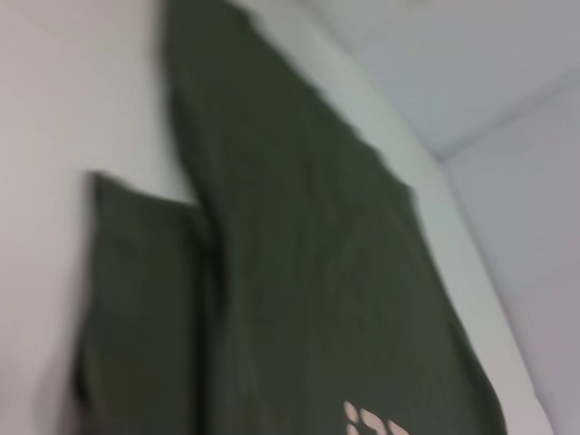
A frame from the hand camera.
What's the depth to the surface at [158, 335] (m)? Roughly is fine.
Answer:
The surface at [158, 335] sits about 0.27 m away.
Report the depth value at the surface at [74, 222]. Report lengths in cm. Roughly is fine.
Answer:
That's 27 cm.
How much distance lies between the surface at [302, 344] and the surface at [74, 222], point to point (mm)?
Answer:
Approximately 178 mm.
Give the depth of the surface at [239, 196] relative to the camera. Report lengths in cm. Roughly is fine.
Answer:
It's 40 cm away.
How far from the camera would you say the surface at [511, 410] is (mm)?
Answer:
The camera is 733 mm from the surface at [511, 410].
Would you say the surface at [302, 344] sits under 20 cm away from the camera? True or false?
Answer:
False
